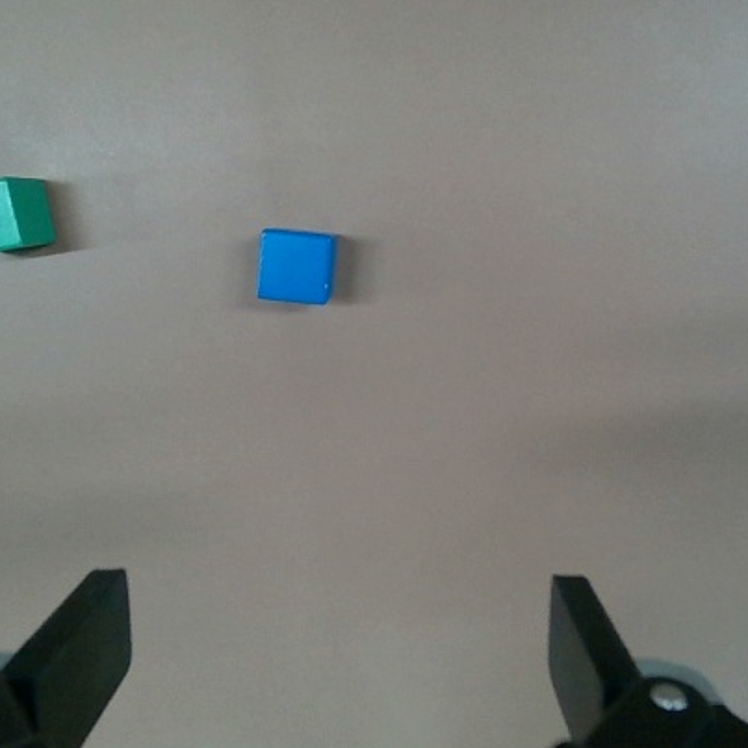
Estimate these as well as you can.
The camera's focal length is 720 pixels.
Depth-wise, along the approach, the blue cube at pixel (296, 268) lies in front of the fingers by 35.7 centimeters.
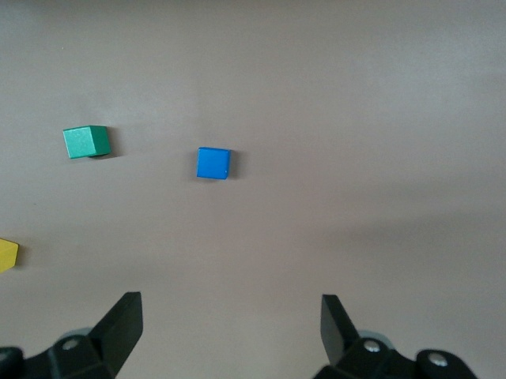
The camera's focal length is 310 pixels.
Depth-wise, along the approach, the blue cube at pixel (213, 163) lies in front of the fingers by 35.8 centimeters.
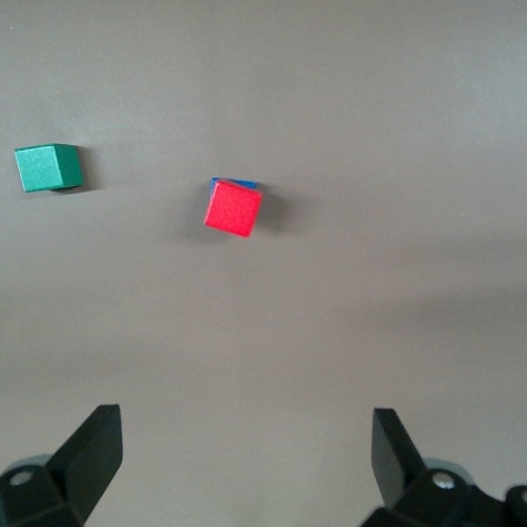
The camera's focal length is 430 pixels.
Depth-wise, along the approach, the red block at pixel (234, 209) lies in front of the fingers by 29.1 centimeters.
